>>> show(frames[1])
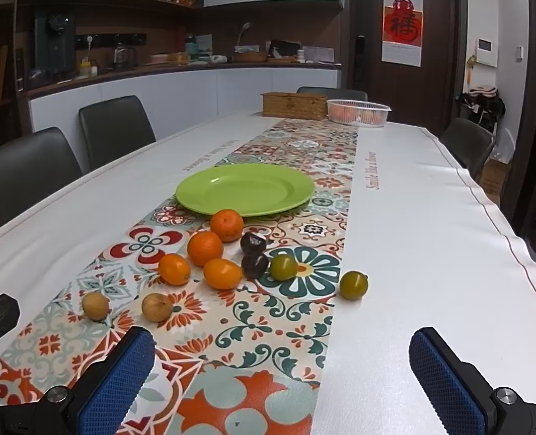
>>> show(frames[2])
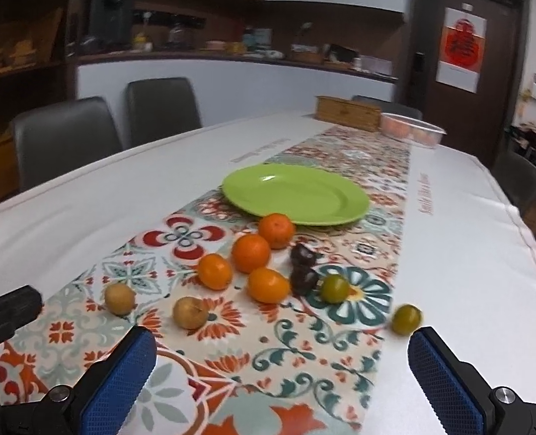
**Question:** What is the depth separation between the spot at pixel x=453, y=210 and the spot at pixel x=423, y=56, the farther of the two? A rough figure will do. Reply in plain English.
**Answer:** Just about 1.47 m.

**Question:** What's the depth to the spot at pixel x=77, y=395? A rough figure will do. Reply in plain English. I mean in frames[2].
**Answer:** It's roughly 0.06 m from the lens.

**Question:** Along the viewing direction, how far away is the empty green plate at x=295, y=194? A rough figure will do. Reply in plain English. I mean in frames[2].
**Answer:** I'd estimate 0.48 m.

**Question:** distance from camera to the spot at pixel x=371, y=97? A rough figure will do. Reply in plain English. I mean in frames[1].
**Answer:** Its depth is about 2.32 m.

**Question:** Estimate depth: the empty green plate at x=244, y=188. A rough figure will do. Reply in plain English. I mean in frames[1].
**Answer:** Approximately 0.52 m.

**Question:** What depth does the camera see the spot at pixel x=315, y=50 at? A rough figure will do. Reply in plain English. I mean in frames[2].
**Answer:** That's 2.16 m.

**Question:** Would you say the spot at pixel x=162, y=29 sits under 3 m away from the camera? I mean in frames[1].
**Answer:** yes

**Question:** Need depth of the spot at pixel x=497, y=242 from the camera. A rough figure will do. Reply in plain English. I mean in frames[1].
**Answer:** Somewhere near 0.37 m.

